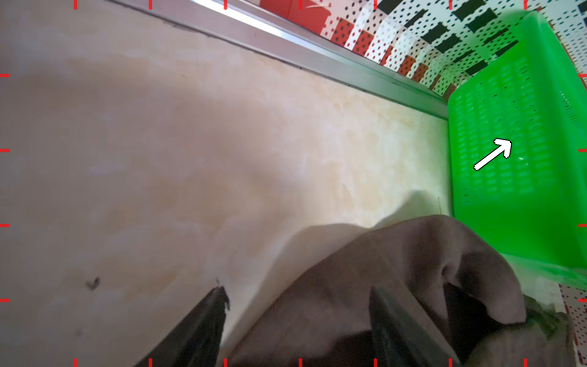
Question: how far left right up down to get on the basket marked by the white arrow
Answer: right 0.203 m and up 0.030 m

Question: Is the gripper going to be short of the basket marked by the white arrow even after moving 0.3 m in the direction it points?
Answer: no

